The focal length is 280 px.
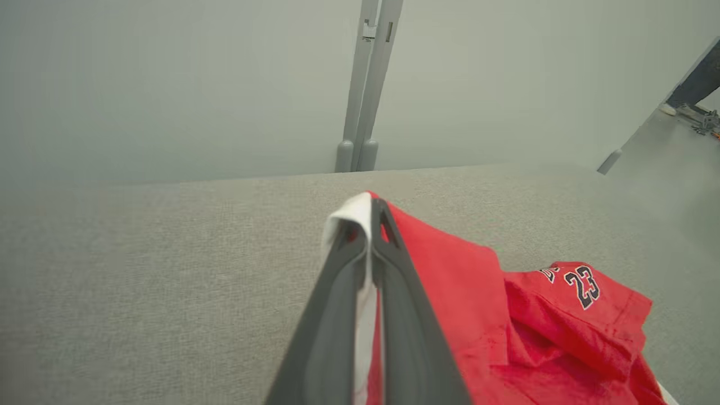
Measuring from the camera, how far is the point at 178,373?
184 millimetres

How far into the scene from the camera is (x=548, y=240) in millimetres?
370

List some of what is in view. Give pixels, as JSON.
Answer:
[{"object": "red garment", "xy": [477, 303]}]

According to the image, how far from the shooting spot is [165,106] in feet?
1.607

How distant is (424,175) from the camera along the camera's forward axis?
1.461 ft

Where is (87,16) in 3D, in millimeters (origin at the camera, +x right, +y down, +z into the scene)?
(-397, -260, 372)

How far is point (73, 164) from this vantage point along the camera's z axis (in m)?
0.500

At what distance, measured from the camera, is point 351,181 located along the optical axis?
0.393 metres

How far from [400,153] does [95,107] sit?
643mm

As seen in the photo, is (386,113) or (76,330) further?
(386,113)

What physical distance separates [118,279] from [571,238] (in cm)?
53.4

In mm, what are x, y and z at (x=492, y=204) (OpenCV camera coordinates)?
(201, 15, 414)

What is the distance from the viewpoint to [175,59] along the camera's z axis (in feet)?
1.465

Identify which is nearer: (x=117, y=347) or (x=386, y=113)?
(x=117, y=347)

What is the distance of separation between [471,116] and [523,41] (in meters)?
0.201

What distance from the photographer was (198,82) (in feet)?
1.577

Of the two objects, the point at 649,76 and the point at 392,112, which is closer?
the point at 392,112

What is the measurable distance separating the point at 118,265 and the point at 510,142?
93.2cm
